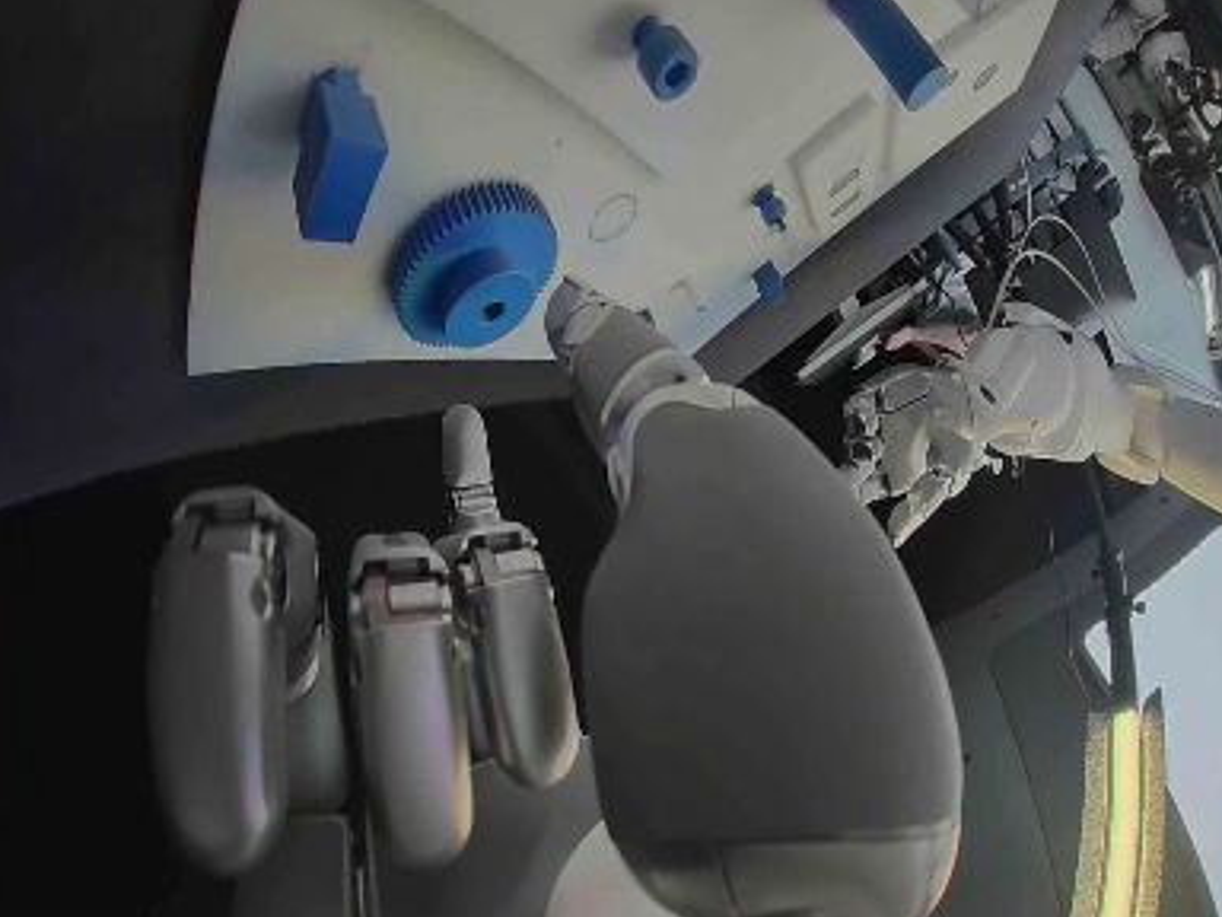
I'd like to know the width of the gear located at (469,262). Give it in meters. 0.056 meters
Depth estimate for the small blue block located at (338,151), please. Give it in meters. 0.061 meters
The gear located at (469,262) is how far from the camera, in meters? 0.124 meters
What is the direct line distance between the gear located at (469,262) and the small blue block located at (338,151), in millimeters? 64 millimeters
